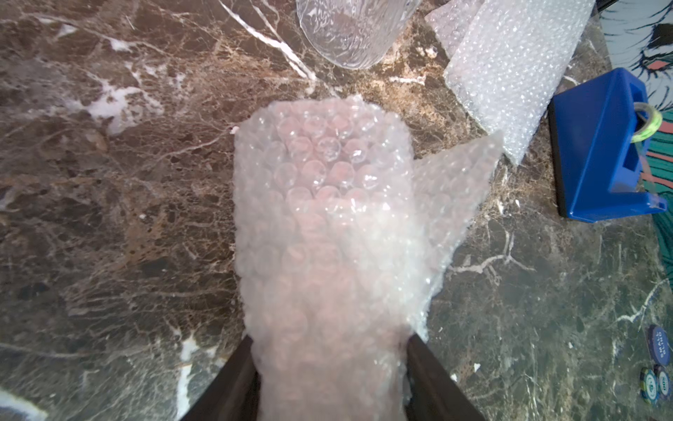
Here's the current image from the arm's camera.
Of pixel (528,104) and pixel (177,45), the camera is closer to pixel (177,45).
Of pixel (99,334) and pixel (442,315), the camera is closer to pixel (99,334).
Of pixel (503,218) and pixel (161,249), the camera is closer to pixel (161,249).
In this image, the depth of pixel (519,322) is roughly 234 millimeters.
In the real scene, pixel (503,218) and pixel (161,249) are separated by 298 millimeters, point to point.
